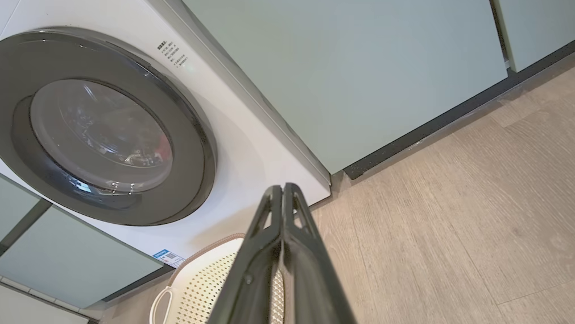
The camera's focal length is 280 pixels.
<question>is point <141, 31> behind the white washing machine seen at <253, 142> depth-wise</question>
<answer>Nope</answer>
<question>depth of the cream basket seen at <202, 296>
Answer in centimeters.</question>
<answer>77 centimeters</answer>
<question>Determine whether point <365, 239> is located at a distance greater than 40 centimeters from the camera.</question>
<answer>Yep</answer>
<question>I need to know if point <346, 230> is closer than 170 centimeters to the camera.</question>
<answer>Yep</answer>
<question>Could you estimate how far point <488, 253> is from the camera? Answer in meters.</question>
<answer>0.47 meters</answer>
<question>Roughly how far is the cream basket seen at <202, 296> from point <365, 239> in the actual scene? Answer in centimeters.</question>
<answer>48 centimeters</answer>
